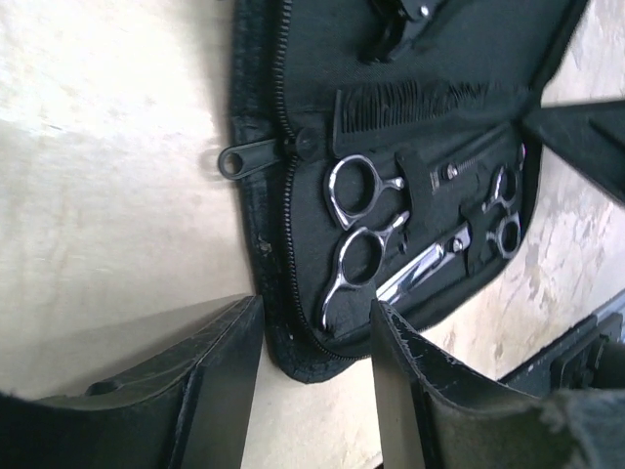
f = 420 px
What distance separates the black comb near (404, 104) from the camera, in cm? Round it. 18 centimeters
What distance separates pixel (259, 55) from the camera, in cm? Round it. 13 centimeters
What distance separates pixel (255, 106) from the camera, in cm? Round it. 14 centimeters
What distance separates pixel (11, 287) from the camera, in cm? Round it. 11 centimeters
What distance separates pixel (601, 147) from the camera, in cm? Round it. 22 centimeters
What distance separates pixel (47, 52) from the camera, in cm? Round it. 10 centimeters
